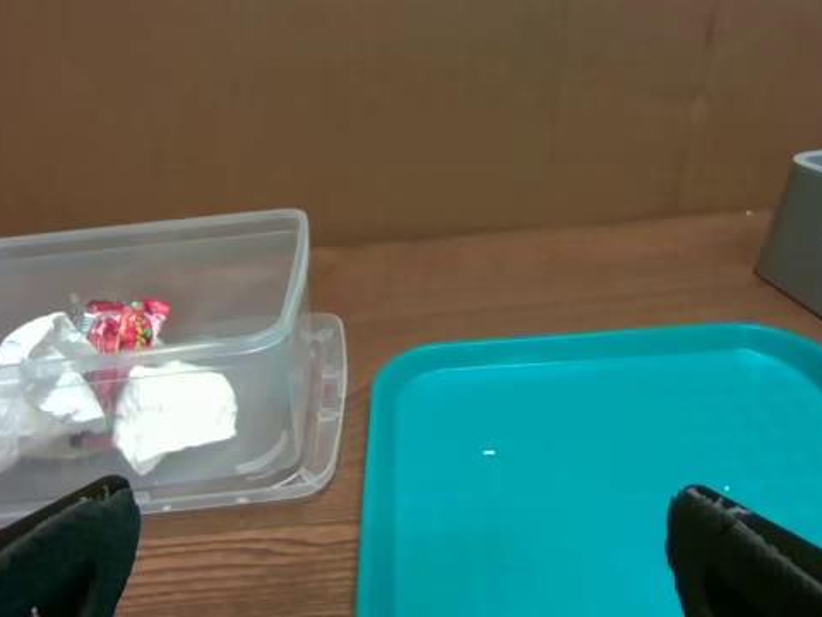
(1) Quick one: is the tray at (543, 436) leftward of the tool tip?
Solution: no
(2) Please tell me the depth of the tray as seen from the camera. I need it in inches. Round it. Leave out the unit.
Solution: 13
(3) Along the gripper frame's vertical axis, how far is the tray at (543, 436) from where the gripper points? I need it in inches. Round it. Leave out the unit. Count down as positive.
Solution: 6
